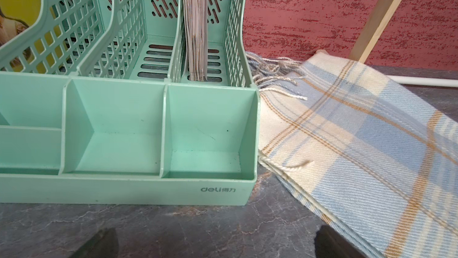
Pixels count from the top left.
the organizer at (95, 188) side relative to gripper (left/right) - left
TCP lateral offset to the scarf at (383, 144) - right by 22 centimeters
forward gap from the gripper tips along the tool axis to the organizer at (95, 188) - 7 centimeters
